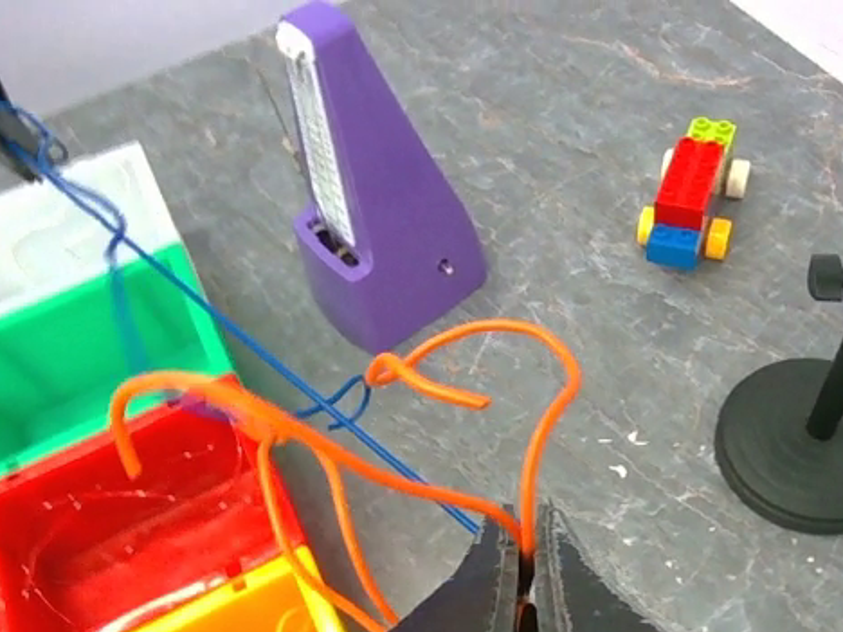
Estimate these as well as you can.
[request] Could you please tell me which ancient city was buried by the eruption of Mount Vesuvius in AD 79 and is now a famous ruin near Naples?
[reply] The ancient city was Pompeii.
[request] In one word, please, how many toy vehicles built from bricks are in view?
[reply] One
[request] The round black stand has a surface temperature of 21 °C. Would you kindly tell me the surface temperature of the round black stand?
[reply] The surface temperature of the round black stand is 21 °C.
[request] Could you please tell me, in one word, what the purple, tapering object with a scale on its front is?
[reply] Metronome
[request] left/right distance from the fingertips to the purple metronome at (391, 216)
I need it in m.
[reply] left by 0.087
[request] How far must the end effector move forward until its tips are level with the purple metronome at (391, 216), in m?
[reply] 0.320
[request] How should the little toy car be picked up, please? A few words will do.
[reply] Grip its body gently, avoiding the wheels.
